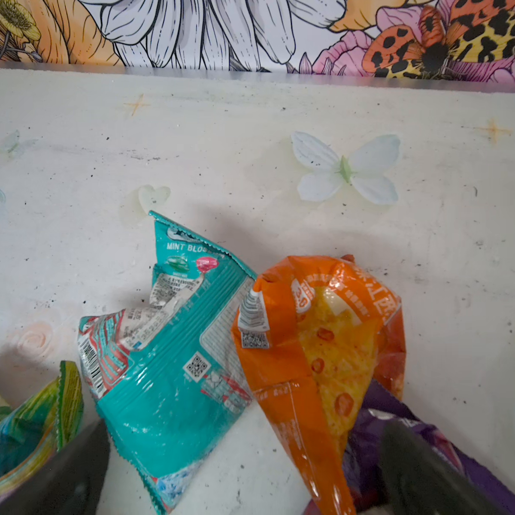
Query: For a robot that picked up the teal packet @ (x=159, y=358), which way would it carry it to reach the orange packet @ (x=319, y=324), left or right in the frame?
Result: Right.
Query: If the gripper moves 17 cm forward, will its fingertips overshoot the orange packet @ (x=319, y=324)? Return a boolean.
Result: True
